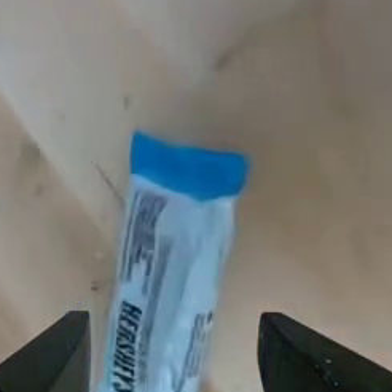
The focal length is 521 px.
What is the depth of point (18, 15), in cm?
15.3
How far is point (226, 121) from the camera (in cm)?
14.1
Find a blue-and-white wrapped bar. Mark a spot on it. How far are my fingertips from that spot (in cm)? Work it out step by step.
Where the fingertips would meet: pixel (189, 342), depth ≈ 10.9 cm
Blue-and-white wrapped bar: pixel (166, 295), depth ≈ 14.2 cm
Ahead = object depth − fingertip depth = 14.2 − 10.9 = 3.3 cm
Right of the fingertips ≈ -0.3 cm
Down from the fingertips ≈ -0.7 cm
Distance = √(ahead² + right² + down²) = √(3.3² + (-0.3)² + (-0.7)²) = 3.4 cm
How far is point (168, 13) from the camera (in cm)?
13.9
